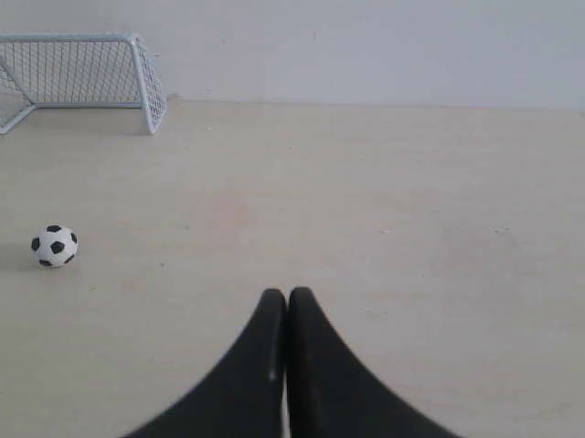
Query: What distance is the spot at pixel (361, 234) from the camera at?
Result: 41.9 cm
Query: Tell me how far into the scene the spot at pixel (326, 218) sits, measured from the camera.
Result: 44.0 cm
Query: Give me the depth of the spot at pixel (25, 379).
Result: 30.1 cm
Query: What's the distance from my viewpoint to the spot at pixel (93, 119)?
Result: 62.6 cm
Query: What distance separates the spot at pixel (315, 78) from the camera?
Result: 63.9 cm
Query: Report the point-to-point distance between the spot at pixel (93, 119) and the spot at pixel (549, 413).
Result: 60.5 cm
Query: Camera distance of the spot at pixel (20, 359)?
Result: 31.3 cm
